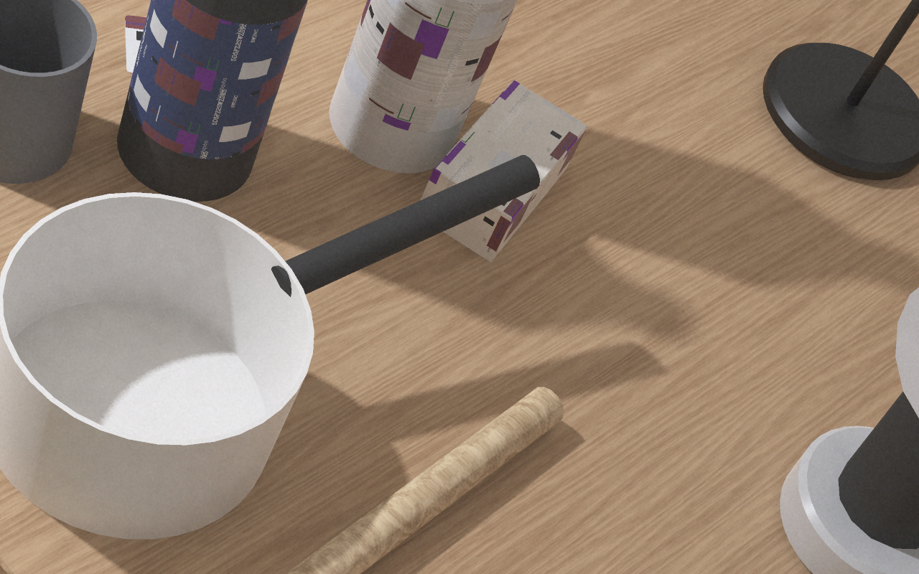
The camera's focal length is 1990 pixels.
Between the spot at [182, 208] and the box at [500, 143], the one lying at greater depth is the box at [500, 143].
Judging by eye, the pot at [172, 349] is 116.2 centimetres from the camera.
In camera coordinates, the spot at [505, 108] has a depth of 131.8 centimetres.
Of the two, the spot at [113, 170] and the spot at [110, 478], the one nearest the camera is the spot at [110, 478].
The distance between the lens and the spot at [386, 103] is 127.2 centimetres.
Judging by eye, the spot at [183, 67] is 116.2 centimetres from the camera.
The camera sees the spot at [159, 200] at a depth of 111.2 centimetres.
Straight-line distance, the box at [500, 143] to the pot at [172, 349]: 26.9 centimetres.
